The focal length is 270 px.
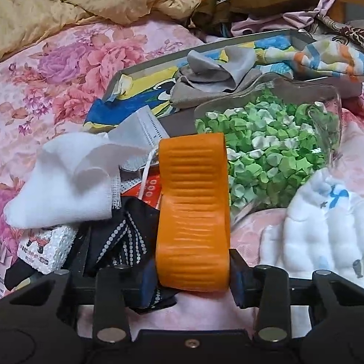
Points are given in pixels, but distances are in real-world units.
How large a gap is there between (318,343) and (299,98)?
253mm

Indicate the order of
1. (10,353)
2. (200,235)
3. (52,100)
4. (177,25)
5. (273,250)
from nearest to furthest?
(10,353), (200,235), (273,250), (52,100), (177,25)

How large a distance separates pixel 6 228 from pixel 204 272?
0.206 metres

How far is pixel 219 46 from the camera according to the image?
0.487 meters

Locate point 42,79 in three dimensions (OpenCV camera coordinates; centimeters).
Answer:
(-30.6, -22.5, 51.3)

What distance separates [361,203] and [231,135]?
0.411 ft

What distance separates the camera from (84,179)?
15.4 centimetres

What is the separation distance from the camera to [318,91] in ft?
0.753

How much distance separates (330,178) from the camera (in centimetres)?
16.4

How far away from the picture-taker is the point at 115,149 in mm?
155

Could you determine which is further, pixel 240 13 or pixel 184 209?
pixel 240 13

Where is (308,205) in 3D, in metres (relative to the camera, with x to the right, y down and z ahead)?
(0.082, 0.015, 0.164)

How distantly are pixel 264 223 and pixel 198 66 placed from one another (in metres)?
0.210

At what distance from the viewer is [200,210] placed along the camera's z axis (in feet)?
0.526

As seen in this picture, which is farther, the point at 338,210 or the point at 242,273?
the point at 338,210

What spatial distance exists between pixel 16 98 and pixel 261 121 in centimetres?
50.1

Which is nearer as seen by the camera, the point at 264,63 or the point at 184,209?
the point at 184,209

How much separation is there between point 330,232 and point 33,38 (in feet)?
2.393

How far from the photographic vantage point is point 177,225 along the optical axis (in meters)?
0.155

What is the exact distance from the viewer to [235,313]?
0.508ft

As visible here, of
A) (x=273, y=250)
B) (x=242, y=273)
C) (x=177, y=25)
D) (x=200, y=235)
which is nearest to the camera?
(x=242, y=273)

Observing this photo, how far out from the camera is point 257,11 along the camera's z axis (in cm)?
47.6

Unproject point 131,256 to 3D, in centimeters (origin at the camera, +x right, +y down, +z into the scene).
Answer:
(-3.3, 4.8, 17.4)
